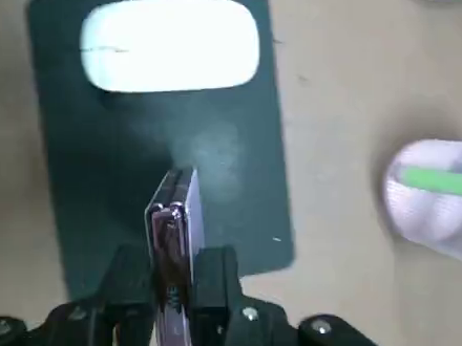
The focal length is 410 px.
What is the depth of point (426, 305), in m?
0.320
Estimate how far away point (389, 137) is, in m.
0.307
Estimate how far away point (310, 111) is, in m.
0.295
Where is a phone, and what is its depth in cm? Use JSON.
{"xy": [175, 217], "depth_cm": 12.9}
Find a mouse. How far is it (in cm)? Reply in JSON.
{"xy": [171, 44], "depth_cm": 24.9}
